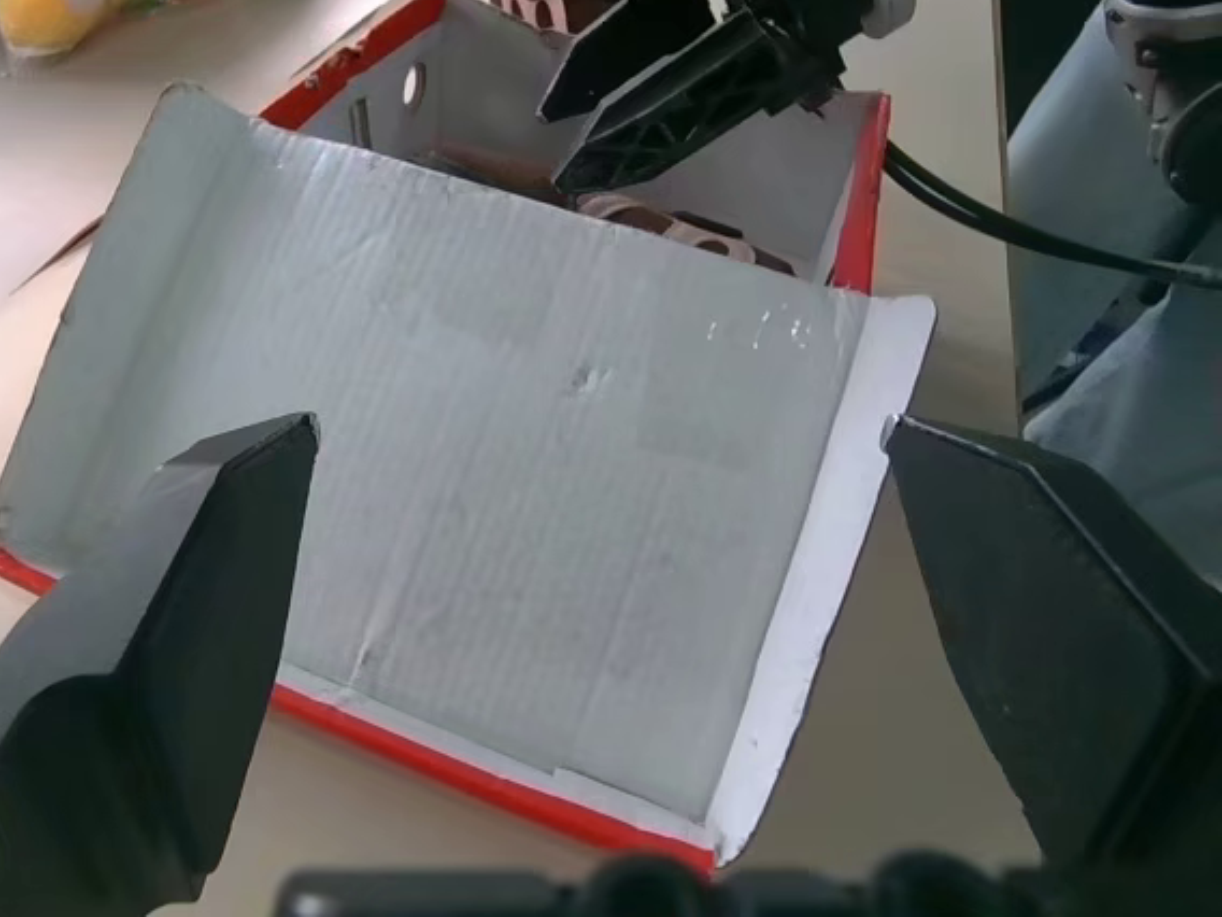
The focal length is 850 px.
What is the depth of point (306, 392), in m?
0.233
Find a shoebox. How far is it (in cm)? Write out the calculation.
Pixel: (603, 466)
Endpoints: (102, 230), (869, 520)
Apparent span = sqrt((869 - 102)^2 + (520 - 230)^2) = 820 px
Physical span: about 21.3 cm
Distance from the camera = focal length * physical span / apparent span = 850 * 21.3 / 820 = 22.1 cm
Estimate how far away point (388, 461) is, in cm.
22.7
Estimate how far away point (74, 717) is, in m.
0.061
